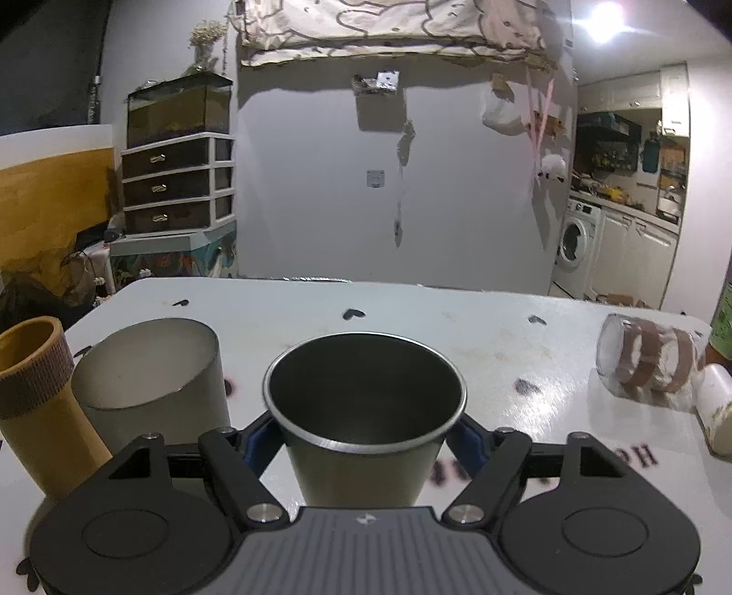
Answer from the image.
Question: I want to know how far the surface at [282, 418] is from the surface at [189, 355]. Reply in plain English.
Answer: The vector from the surface at [282, 418] to the surface at [189, 355] has a length of 8.0 cm.

Question: Depth estimate for the surface at [239, 414], please. Reply in plain English.
Answer: In camera coordinates, the surface at [239, 414] has a depth of 26.1 cm.

Question: What distance separates the surface at [451, 230] from the camera? Reply in plain English.
Answer: Relative to the camera, the surface at [451, 230] sits at a depth of 105.6 cm.

Question: Please compare the surface at [280, 224] and the surface at [282, 418] and say which is nearer to the camera. Reply in plain English.
Answer: Weighing the surface at [280, 224] against the surface at [282, 418] for camera distance, the nearer is the surface at [282, 418].

Question: Given 200 cm, is the surface at [248, 222] nearer the camera than that?
Answer: Yes.

